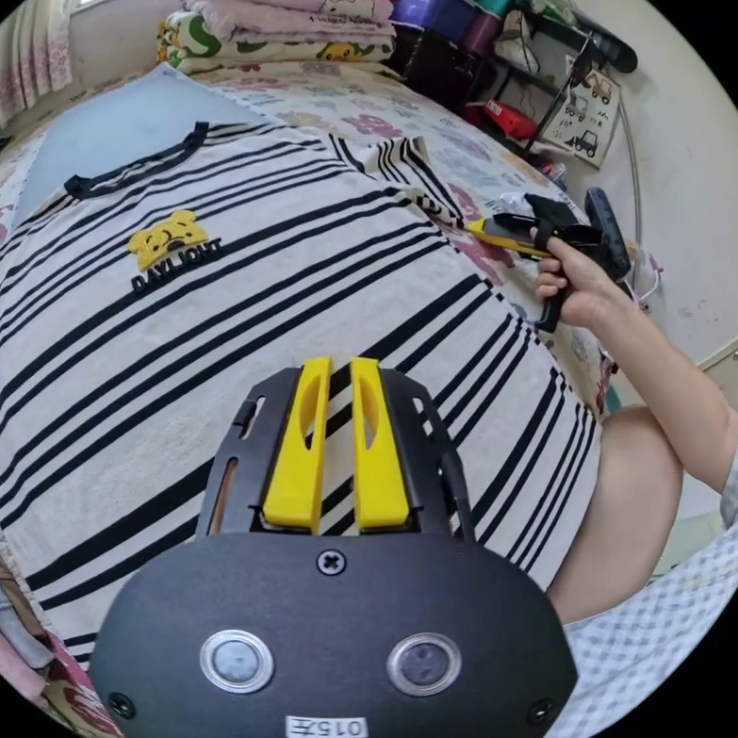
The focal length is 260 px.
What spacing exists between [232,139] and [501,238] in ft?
1.457

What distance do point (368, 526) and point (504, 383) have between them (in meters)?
0.260

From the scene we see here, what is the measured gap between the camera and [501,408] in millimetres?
261

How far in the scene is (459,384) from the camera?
0.824 feet

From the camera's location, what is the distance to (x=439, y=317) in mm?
271

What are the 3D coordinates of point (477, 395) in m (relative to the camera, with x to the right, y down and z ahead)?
(0.109, 0.027, 0.255)

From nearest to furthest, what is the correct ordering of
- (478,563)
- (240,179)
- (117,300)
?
(478,563), (117,300), (240,179)

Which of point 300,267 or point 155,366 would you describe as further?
point 300,267

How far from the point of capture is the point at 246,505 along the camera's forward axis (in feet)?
0.199

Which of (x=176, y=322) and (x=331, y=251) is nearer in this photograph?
(x=176, y=322)

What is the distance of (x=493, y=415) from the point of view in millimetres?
254

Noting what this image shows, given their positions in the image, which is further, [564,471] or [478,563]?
[564,471]

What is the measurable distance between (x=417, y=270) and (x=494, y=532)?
11.21 inches

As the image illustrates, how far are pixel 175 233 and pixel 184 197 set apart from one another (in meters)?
0.069

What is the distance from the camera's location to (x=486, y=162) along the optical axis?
594 mm

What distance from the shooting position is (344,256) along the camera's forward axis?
25.6 cm

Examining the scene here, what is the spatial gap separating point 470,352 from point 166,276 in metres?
0.310

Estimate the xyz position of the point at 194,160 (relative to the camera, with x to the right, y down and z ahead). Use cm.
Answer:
(-23.4, -28.8, 24.0)

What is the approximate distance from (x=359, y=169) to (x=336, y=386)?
1.142 feet

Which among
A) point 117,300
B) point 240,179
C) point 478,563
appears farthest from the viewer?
point 240,179

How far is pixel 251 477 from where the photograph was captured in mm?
68

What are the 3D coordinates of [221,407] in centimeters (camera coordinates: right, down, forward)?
(-10.7, 3.0, 17.3)

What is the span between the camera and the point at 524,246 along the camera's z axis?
1.056ft
